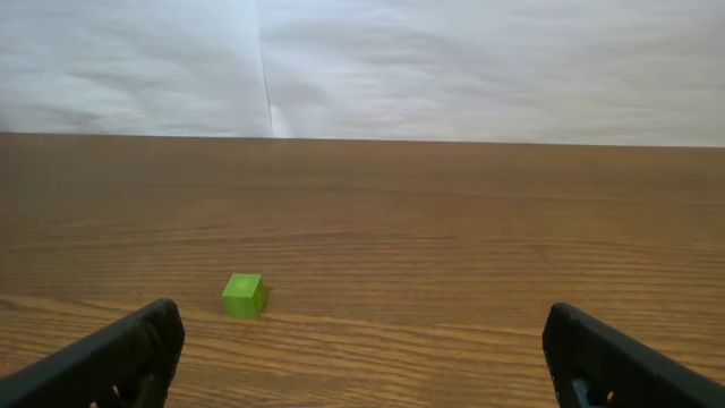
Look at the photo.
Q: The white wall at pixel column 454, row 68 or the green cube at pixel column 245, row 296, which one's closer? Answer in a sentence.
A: Between the green cube at pixel column 245, row 296 and the white wall at pixel column 454, row 68, the one more in the foreground is the green cube.
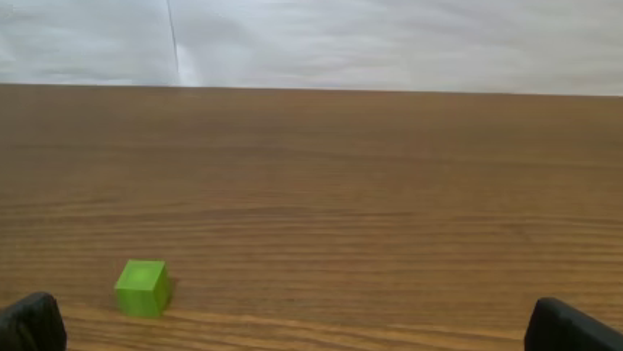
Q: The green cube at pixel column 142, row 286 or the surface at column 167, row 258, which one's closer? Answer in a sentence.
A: Between the surface at column 167, row 258 and the green cube at pixel column 142, row 286, the one more in the foreground is the green cube at pixel column 142, row 286.
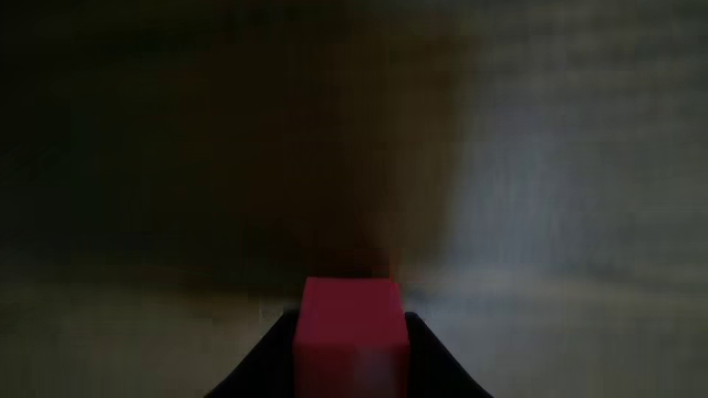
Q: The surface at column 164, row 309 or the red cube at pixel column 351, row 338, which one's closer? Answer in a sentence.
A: Between the red cube at pixel column 351, row 338 and the surface at column 164, row 309, the one more in the foreground is the red cube at pixel column 351, row 338.
